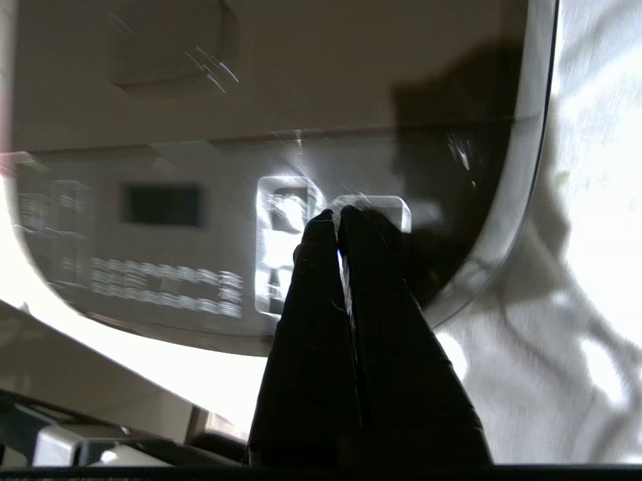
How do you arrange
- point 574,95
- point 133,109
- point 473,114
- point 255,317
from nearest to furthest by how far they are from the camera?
point 473,114 < point 255,317 < point 133,109 < point 574,95

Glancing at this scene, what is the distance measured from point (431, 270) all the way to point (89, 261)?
0.15 metres

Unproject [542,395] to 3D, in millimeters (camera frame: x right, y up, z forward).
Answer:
(137, -97, 271)

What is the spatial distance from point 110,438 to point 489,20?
1.486 feet

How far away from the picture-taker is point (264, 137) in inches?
5.79

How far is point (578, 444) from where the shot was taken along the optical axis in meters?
0.26

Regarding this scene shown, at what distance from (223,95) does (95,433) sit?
39.9 cm

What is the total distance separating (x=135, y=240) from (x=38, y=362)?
0.73 meters

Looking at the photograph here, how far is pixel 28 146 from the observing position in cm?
20.5

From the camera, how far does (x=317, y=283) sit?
10.5 cm

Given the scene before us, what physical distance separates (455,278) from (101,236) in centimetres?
14.5

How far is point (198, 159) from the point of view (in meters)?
0.16

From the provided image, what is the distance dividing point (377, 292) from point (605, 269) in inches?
8.92

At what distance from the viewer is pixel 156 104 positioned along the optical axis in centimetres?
16.6

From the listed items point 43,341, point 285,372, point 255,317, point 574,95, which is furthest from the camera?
point 43,341

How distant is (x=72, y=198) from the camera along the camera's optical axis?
0.628 ft

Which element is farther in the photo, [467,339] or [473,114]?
[467,339]

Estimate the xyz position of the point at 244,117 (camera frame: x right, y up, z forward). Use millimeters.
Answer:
(-27, 43, 150)

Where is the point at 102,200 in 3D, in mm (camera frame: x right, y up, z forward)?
(-94, 17, 182)

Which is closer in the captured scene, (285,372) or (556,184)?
(285,372)

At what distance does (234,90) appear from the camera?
15.1cm

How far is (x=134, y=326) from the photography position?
177 mm

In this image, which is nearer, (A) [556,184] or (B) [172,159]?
(B) [172,159]
